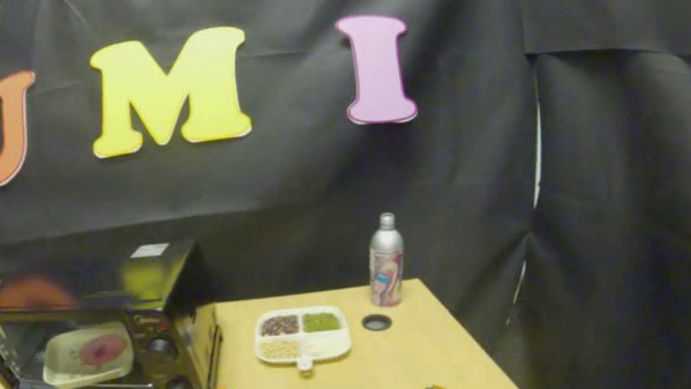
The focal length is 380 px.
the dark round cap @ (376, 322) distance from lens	24 inches
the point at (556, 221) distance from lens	31 inches
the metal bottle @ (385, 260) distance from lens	25 inches
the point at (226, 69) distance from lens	28 inches
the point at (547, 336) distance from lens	30 inches
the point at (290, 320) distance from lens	24 inches
